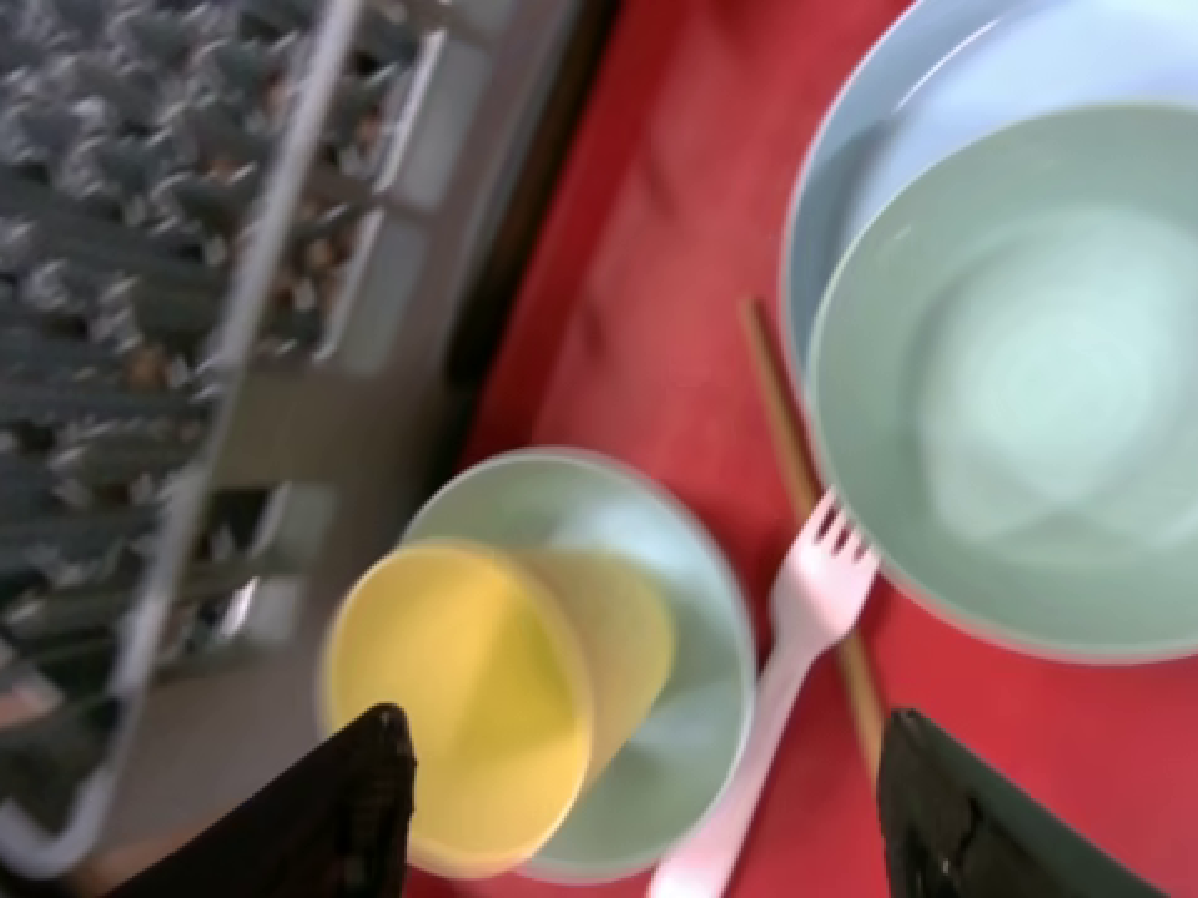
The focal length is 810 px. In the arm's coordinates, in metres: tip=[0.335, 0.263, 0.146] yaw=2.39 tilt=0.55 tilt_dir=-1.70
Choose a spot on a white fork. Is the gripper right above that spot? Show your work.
White fork: at (832, 564)
Where the gripper would land: (821, 575)
Offset right in the picture ≈ 0.003 m
Offset up in the picture ≈ 0.003 m
Picture right, in the arm's axes = (cos(yaw), sin(yaw)) = (cos(2.39), sin(2.39)) = (-0.731, 0.683)
Picture up, in the arm's axes = (-sin(yaw), cos(yaw)) = (-0.683, -0.731)
Move = offset right × picture right + offset up × picture up = 0.003 × (-0.731, 0.683) + 0.003 × (-0.683, -0.731) = (-0.004, 0.000) m
Target = tip + move = (0.335, 0.263) + (-0.004, 0.000) = (0.331, 0.263) m
Length of the move = √((-0.004)² + 0.000²) = 0.004 m
Lined up (within 0.02 m)? 0.004 < 0.02, so yes
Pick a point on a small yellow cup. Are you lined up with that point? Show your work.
Small yellow cup: at (448, 634)
Where the gripper would land: (821, 575)
Offset right in the picture ≈ -0.082 m
Offset up in the picture ≈ -0.011 m
Picture right, in the arm's axes = (cos(yaw), sin(yaw)) = (cos(2.39), sin(2.39)) = (-0.731, 0.683)
Picture up, in the arm's axes = (-sin(yaw), cos(yaw)) = (-0.683, -0.731)
Move = offset right × picture right + offset up × picture up = -0.082 × (-0.731, 0.683) + (-0.011) × (-0.683, -0.731) = (0.067, -0.048) m
Target = tip + move = (0.335, 0.263) + (0.067, -0.048) = (0.402, 0.215) m
Length of the move = √(0.067² + (-0.048)²) = 0.082 m
Lined up (within 0.02 m)? 0.082 ≥ 0.02, so no
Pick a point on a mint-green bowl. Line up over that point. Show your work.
Mint-green bowl: at (1126, 365)
Where the gripper would land: (821, 575)
Offset right in the picture ≈ 0.078 m
Offset up in the picture ≈ 0.058 m
Picture right, in the arm's axes = (cos(yaw), sin(yaw)) = (cos(2.39), sin(2.39)) = (-0.731, 0.683)
Picture up, in the arm's axes = (-sin(yaw), cos(yaw)) = (-0.683, -0.731)
Move = offset right × picture right + offset up × picture up = 0.078 × (-0.731, 0.683) + 0.058 × (-0.683, -0.731) = (-0.097, 0.011) m
Target = tip + move = (0.335, 0.263) + (-0.097, 0.011) = (0.238, 0.274) m
Length of the move = √((-0.097)² + 0.011²) = 0.098 m
Already lined up (within 0.02 m)? 0.098 ≥ 0.02, so no
